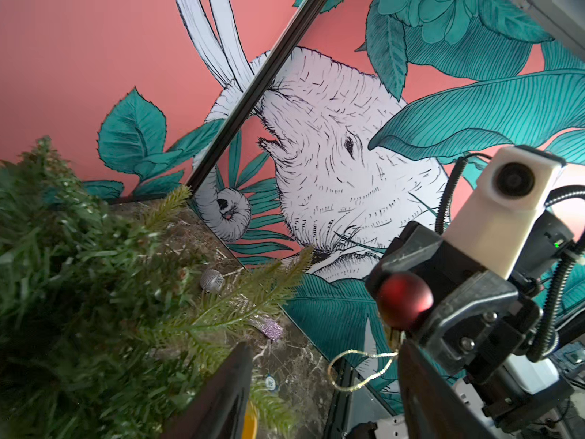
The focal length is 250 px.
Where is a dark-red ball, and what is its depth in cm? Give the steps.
Pixel: (403, 297)
Opposite edges: (382, 317), (422, 279)
Apparent size = sqrt((422 - 382)**2 + (317 - 279)**2) = 55 px
True size ~ 2.5 cm
Depth = focal length * true size / apparent size = 250 * 2.5 / 55 = 11.4 cm
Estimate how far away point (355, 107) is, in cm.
68.1
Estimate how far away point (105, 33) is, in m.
0.398
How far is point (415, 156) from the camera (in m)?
0.657
